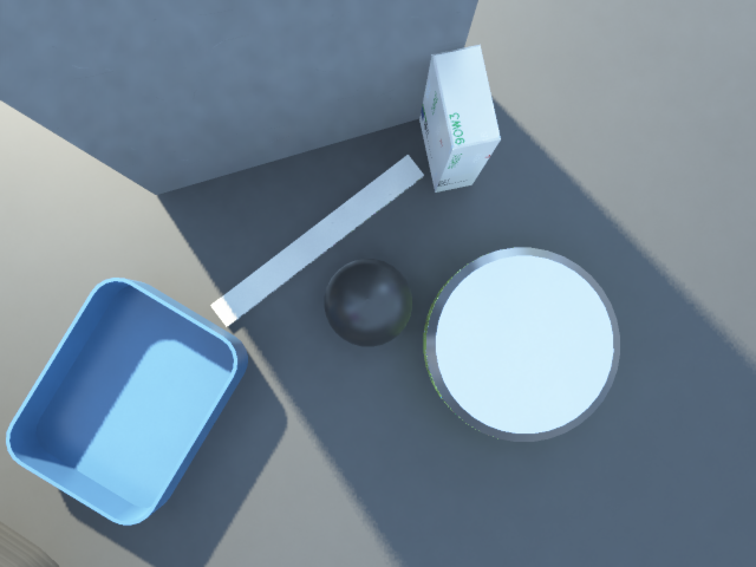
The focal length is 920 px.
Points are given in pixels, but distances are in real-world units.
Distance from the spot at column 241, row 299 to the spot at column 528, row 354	5.3 inches
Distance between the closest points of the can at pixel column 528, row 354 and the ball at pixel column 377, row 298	0.3 inches
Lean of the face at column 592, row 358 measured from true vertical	90 degrees
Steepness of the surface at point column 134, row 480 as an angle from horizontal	0 degrees
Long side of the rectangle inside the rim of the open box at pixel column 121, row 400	3.5 inches
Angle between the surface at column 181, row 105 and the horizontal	90 degrees
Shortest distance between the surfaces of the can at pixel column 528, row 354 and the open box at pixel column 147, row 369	3.2 inches
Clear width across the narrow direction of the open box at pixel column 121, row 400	2.7 inches
